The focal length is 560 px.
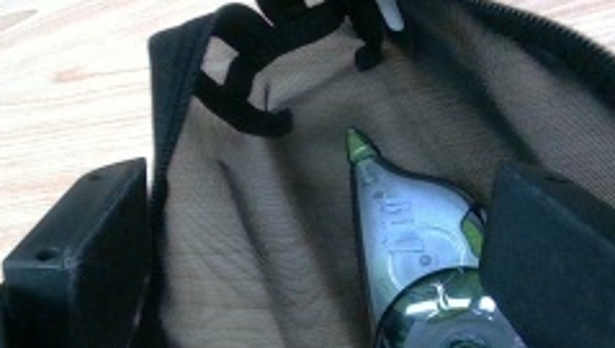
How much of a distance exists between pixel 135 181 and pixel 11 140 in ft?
0.736

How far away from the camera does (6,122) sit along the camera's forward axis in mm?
286

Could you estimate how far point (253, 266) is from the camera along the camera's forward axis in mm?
191

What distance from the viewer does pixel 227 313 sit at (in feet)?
0.618

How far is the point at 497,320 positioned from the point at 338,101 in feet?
0.324

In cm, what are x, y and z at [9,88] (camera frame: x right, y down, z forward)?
(-16.6, -4.7, 29.7)

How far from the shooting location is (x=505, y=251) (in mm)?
97

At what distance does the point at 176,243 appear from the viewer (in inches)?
8.12

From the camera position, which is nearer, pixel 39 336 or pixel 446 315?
pixel 39 336

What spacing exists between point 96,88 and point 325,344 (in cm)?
17.0

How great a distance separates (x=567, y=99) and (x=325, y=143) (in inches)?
2.98

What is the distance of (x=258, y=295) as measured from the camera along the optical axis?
186mm

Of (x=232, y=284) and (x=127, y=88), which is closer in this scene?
(x=232, y=284)

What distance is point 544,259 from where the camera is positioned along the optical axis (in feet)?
0.285

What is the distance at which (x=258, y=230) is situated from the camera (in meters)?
0.196

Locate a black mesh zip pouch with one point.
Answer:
[258,241]

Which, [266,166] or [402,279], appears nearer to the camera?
[402,279]

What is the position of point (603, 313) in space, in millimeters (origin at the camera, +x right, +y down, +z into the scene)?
(38, 18, 75)
